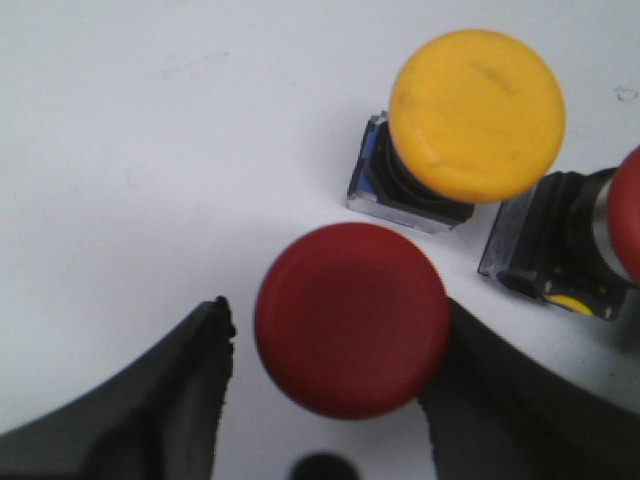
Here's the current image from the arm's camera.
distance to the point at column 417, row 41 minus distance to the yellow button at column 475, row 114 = 0.084 m.
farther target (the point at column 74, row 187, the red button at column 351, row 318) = The point at column 74, row 187.
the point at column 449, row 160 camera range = 0.102 m.
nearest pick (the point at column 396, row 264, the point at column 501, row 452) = The point at column 501, row 452.
